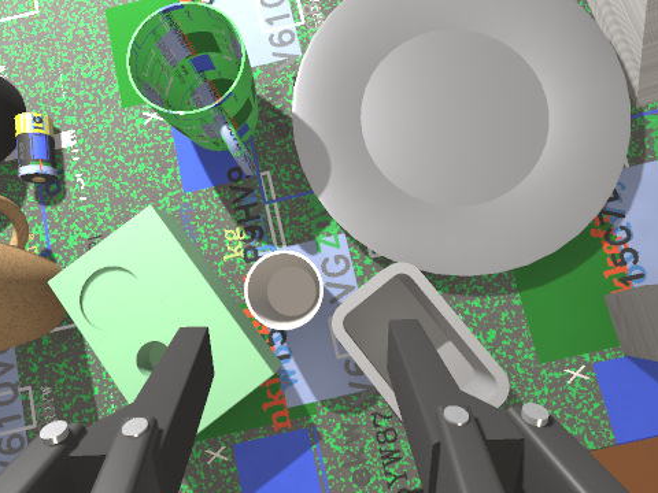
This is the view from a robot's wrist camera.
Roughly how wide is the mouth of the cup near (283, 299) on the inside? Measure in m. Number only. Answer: 0.047
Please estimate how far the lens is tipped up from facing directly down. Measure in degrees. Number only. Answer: 7
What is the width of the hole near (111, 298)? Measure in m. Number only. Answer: 0.045
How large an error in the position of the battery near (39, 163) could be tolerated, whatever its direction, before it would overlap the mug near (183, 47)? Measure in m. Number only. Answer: 0.102
